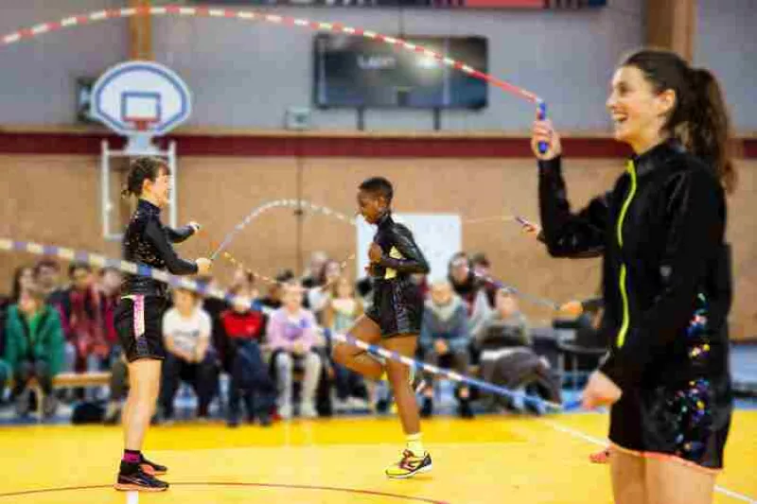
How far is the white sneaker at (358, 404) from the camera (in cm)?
1196.1
